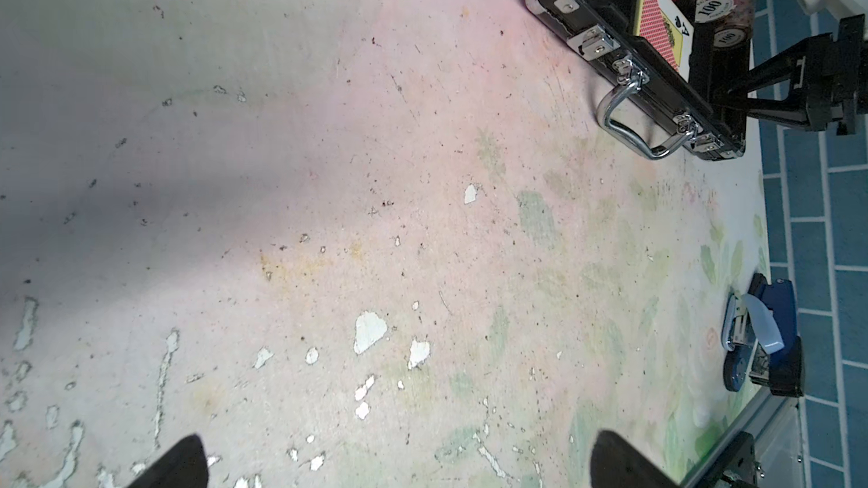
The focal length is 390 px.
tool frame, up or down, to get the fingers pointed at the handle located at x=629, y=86 Up.
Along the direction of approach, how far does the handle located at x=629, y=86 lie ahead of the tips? 25.1 centimetres.
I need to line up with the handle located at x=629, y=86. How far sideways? 17.9 centimetres to the right.
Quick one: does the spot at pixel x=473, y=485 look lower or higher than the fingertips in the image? Lower.
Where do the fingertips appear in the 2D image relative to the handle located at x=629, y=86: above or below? Below.
